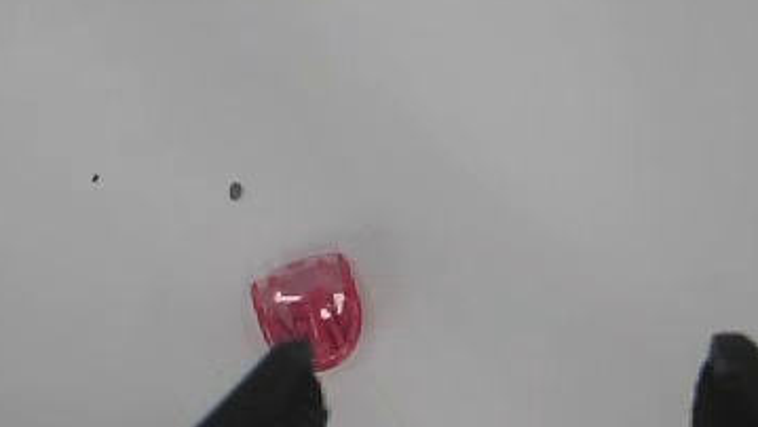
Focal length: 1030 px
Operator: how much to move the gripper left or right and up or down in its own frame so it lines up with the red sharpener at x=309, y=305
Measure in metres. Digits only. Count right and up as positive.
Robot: -0.067, -0.133
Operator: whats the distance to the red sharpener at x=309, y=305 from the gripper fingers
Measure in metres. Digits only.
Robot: 0.266
